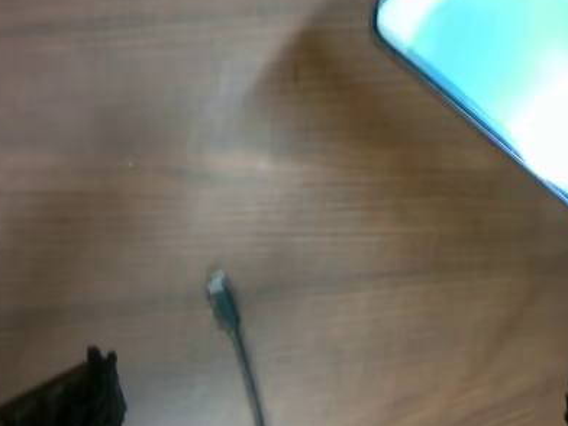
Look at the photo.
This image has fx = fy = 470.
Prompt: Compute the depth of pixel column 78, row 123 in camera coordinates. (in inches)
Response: 9.6 in.

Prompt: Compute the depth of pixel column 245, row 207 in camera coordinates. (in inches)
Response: 10.4 in.

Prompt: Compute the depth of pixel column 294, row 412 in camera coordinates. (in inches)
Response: 11.0 in.

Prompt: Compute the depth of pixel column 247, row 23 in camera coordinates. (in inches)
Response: 10.1 in.

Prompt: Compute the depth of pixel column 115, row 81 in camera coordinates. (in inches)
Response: 9.6 in.

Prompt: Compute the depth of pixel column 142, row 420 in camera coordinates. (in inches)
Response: 10.3 in.

